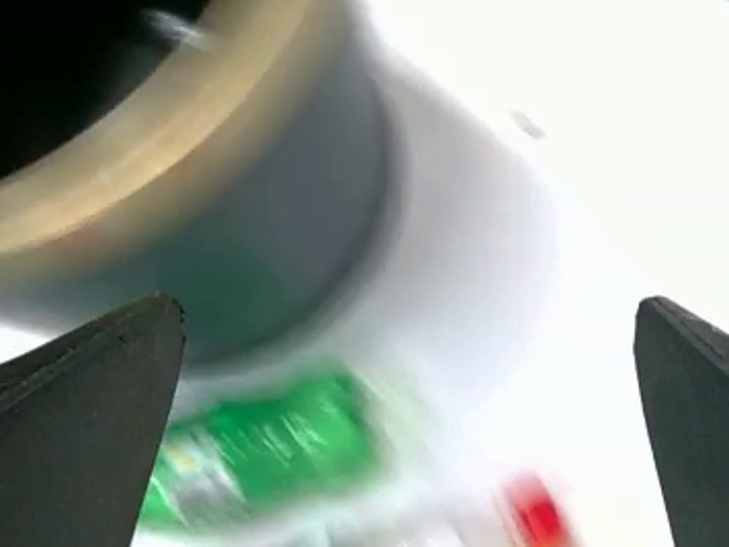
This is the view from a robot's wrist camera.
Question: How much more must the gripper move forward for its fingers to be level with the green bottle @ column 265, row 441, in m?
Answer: Roughly 0.077 meters.

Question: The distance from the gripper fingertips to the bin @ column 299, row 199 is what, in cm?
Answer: The gap is 18.0 centimeters.

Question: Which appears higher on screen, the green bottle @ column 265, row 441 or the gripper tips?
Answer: The gripper tips are higher in the picture.

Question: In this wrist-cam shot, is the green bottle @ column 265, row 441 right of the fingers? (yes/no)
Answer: No.

